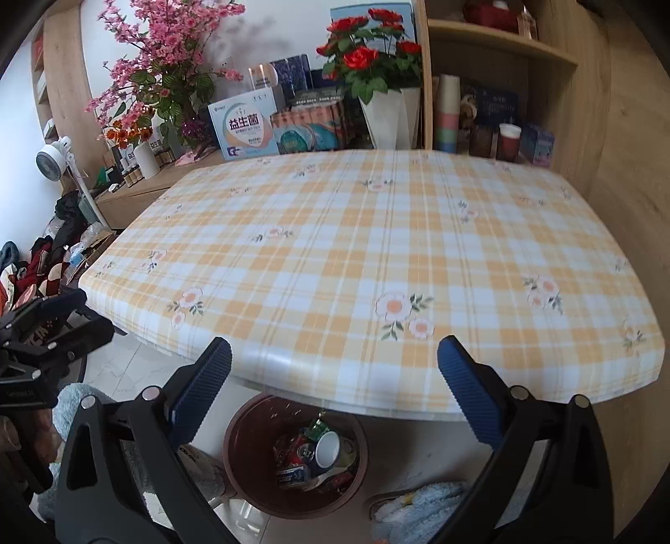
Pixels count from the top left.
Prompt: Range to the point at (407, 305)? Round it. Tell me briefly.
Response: Approximately 0.27 m.

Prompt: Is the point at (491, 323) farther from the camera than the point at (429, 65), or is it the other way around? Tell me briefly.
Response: The point at (429, 65) sits farther back.

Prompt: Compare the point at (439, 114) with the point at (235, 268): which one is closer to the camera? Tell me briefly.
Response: The point at (235, 268) is closer.

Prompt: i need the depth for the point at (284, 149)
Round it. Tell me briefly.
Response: The point at (284, 149) sits about 0.70 m away.

